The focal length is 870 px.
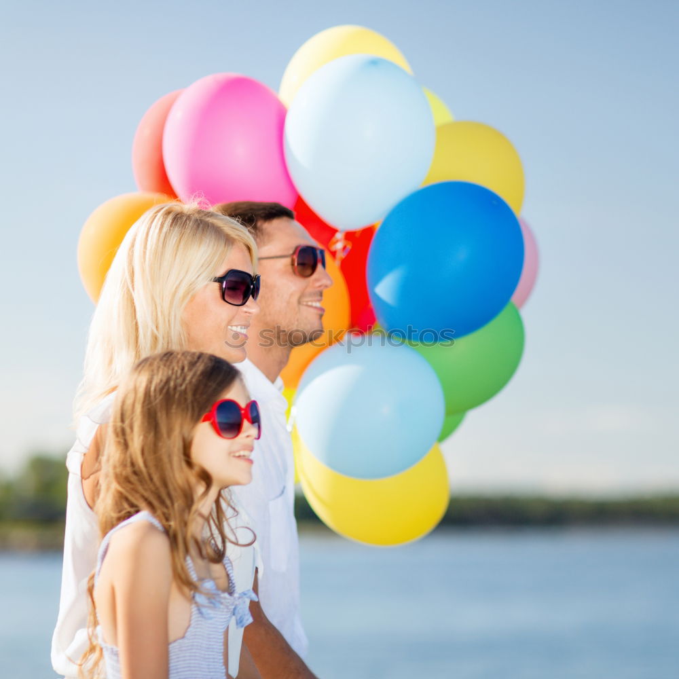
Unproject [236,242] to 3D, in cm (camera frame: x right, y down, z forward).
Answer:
(-26, -24, 218)

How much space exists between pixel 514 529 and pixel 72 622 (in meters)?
42.7

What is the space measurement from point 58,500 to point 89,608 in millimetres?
32414

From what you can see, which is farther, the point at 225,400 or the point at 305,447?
the point at 305,447

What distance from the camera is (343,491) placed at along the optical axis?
3137 millimetres

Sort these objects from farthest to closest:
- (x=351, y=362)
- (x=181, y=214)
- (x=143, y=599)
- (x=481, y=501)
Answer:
(x=481, y=501) → (x=351, y=362) → (x=181, y=214) → (x=143, y=599)

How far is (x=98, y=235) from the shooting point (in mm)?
3100

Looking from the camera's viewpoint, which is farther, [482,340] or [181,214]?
[482,340]

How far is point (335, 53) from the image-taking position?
3.41 m

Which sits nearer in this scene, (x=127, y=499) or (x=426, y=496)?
(x=127, y=499)

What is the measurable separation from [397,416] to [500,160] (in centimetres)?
118

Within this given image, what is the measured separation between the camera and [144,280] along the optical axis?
6.51 ft

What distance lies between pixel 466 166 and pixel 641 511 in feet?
130

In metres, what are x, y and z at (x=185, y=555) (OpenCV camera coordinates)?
(-0.28, 0.39, 1.56)

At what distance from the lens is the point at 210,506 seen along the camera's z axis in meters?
1.66

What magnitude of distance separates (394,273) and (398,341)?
296mm

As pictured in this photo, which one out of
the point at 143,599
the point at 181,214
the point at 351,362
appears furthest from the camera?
the point at 351,362

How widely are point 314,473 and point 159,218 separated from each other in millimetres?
1372

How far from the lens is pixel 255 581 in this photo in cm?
217

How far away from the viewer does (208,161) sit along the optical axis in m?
3.04

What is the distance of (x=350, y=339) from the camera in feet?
10.2

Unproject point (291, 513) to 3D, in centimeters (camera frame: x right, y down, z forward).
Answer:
(-14, 52, 259)

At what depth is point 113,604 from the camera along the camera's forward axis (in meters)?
1.49
